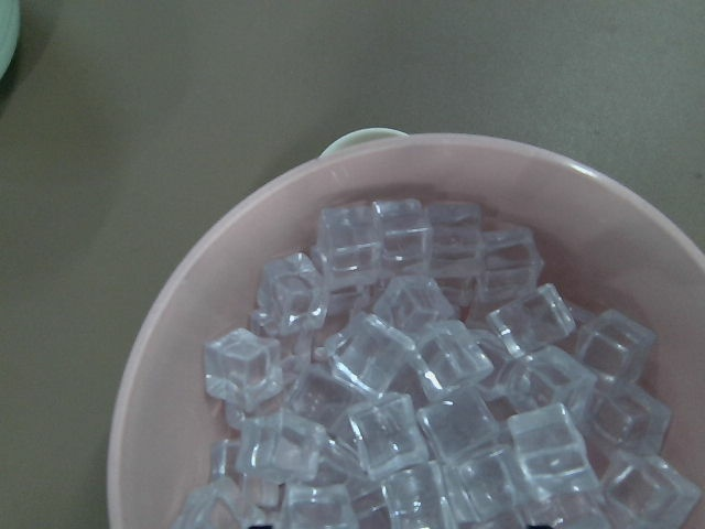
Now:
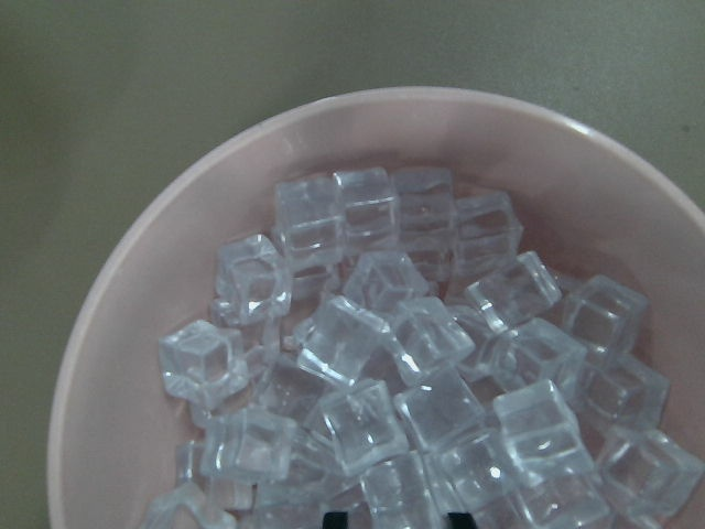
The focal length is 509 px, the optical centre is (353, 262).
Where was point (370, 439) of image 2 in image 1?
[395, 447]
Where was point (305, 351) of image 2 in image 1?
[338, 363]
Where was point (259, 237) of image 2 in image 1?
[299, 255]
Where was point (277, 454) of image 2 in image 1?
[306, 456]
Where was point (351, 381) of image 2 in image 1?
[380, 394]
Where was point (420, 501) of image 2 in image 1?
[437, 508]
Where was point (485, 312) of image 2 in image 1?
[504, 337]
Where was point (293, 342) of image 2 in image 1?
[324, 353]
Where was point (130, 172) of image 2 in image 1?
[177, 186]
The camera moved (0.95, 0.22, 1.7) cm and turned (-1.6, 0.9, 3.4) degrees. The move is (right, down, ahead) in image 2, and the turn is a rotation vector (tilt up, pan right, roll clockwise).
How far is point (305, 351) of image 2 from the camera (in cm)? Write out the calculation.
In image 1: (338, 363)
Lens distortion: small
With the camera's turn undone = (338, 363) rotated by (1.6, -0.9, -3.4) degrees = (336, 349)
Disparity in x = 336 - 305 = 31 px
Pixels from centre = 336 - 353 = -17 px
Depth = (focal length · move right - pixels from centre · move ahead) / disparity = (509 · 0.95 - (-17) · 1.7) / 31 = (483.55 - (-28.9)) / 31 = 512.45 / 31 = 16.5 cm
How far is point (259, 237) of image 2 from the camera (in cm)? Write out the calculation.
In image 1: (299, 255)
Lens distortion: small
With the camera's turn undone = (299, 255) rotated by (1.6, -0.9, -3.4) degrees = (290, 244)
Disparity in x = 290 - 259 = 31 px
Pixels from centre = 290 - 353 = -63 px
Depth = (focal length · move right - pixels from centre · move ahead) / disparity = (509 · 0.95 - (-63) · 1.7) / 31 = (483.55 - (-107.1)) / 31 = 590.65 / 31 = 19.1 cm
